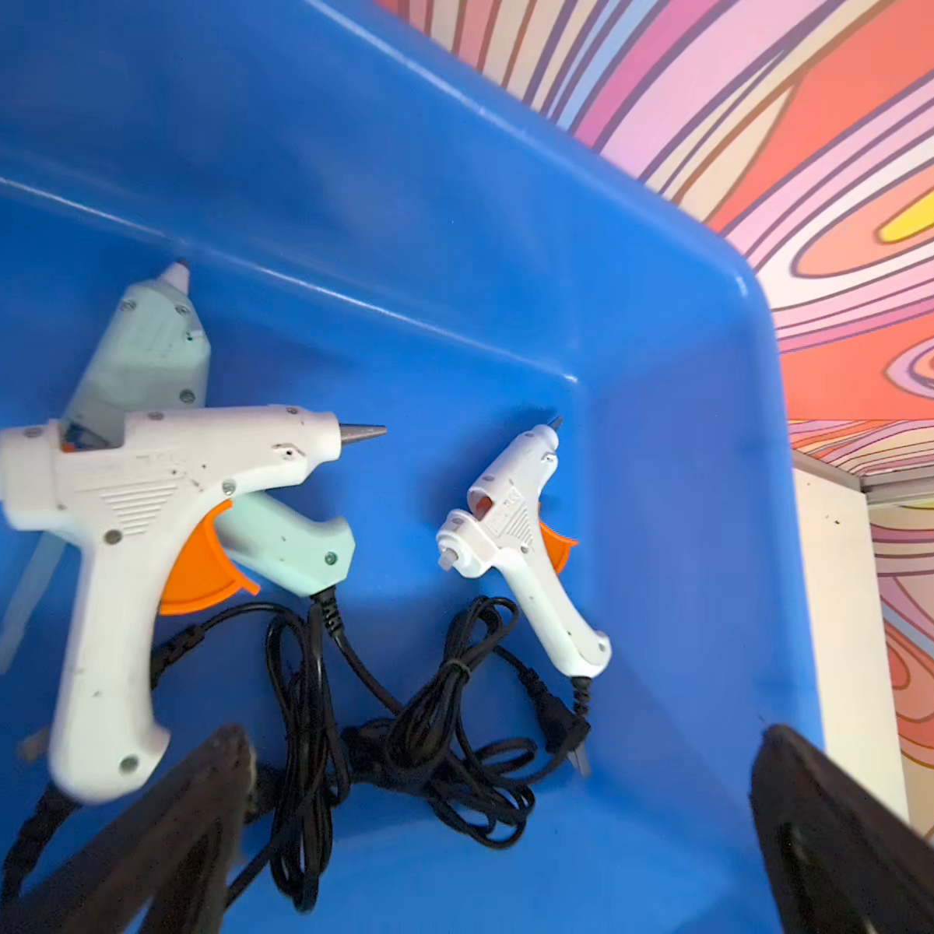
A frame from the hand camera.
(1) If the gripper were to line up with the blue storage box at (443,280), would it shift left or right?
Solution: Left.
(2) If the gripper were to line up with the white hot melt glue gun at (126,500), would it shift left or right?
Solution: Left.
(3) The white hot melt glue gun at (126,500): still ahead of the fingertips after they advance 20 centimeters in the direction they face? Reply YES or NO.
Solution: NO.
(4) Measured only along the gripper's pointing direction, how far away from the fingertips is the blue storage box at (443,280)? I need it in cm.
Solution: 22.1 centimeters.
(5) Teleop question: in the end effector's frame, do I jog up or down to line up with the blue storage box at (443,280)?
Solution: Up.
